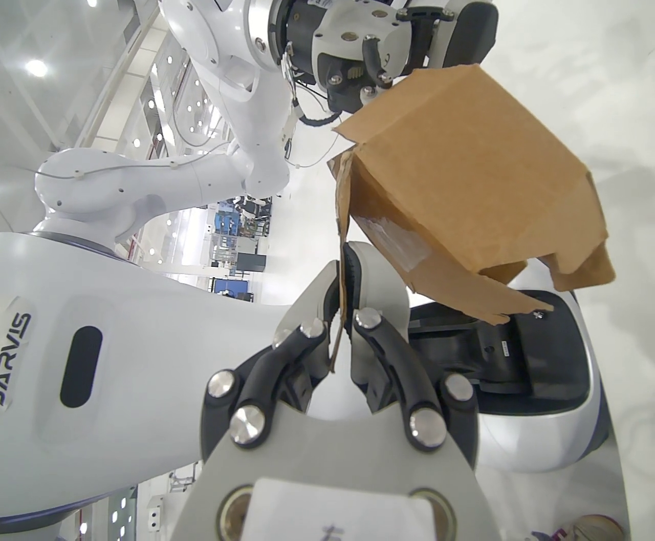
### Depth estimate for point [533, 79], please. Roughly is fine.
32 centimeters

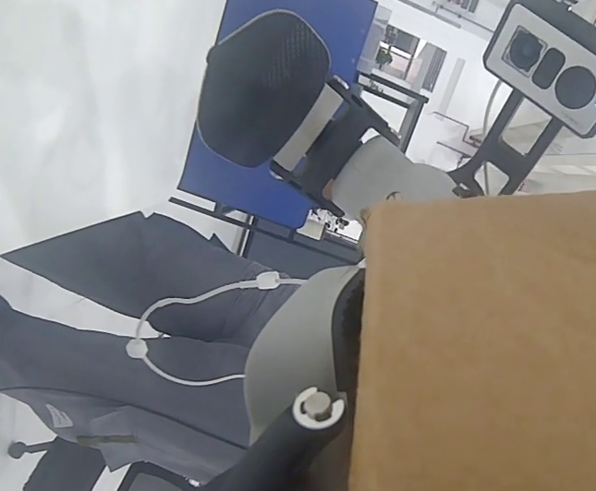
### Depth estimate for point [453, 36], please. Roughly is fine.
581 centimeters

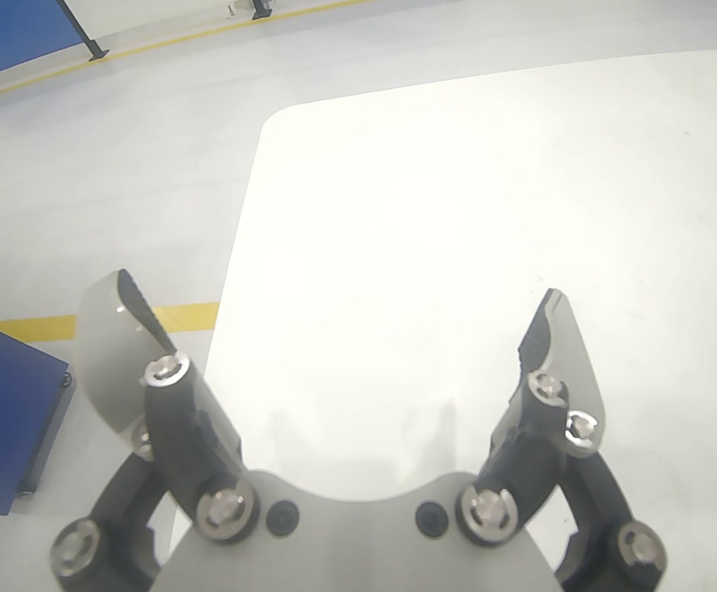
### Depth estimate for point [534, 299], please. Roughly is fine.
30 centimeters

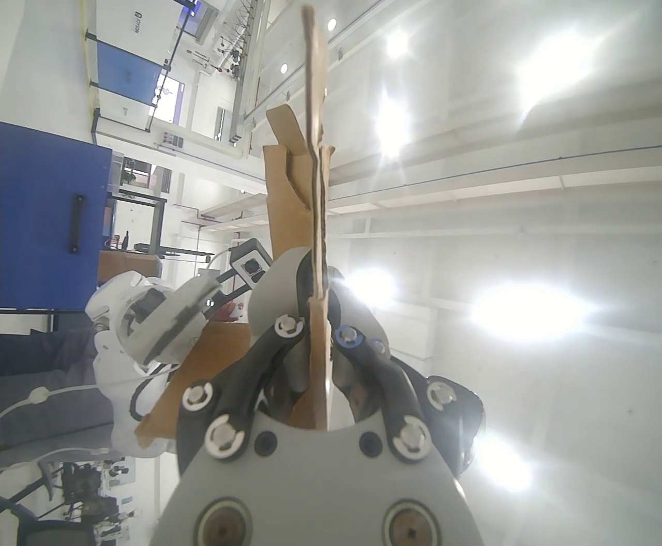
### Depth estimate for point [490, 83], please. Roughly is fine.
338 centimeters

